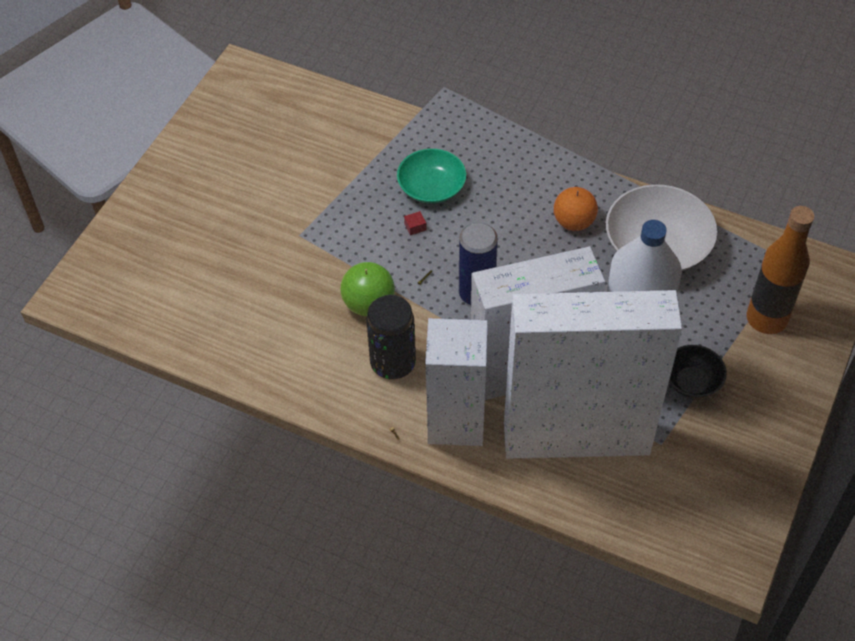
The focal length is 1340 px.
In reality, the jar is 0.2 feet wide.
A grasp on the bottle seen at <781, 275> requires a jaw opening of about 0.2 feet.
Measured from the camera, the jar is 5.8 feet away.
